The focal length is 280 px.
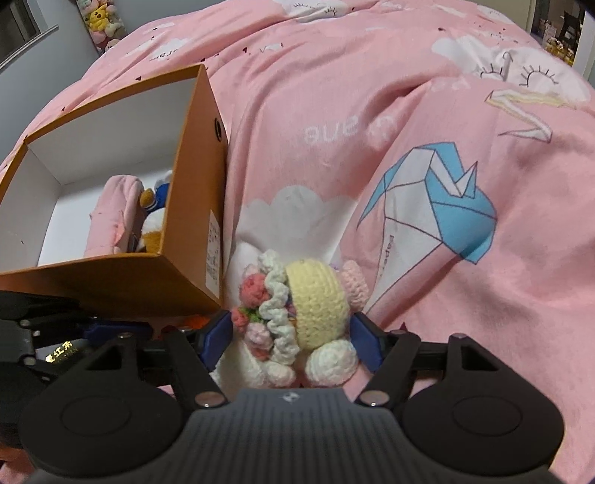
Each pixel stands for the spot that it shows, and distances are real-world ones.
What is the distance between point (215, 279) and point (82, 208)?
25.1 cm

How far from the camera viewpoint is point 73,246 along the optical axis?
0.265 meters

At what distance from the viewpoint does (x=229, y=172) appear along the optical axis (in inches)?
10.38

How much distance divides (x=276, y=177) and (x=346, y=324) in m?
0.143

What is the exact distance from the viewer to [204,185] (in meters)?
0.212

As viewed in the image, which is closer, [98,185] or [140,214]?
[140,214]

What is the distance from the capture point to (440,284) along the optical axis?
0.128 m

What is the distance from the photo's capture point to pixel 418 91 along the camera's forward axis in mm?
195

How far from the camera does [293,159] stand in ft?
0.721

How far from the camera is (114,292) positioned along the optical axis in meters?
0.167

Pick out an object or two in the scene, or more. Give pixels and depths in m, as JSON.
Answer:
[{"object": "white crocheted doll", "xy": [298, 317], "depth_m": 0.120}, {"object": "pink bedspread", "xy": [410, 112], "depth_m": 0.194}]

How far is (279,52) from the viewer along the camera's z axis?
327mm

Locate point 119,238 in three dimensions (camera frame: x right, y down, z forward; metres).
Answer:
(-0.125, -0.003, 0.168)

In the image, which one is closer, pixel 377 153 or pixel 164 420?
pixel 164 420

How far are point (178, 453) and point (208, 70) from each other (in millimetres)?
485

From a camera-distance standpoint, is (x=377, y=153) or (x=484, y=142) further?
(x=377, y=153)

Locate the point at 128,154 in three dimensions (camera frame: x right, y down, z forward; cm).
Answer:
(-21.9, -11.6, 30.4)

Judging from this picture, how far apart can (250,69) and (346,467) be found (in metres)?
0.419
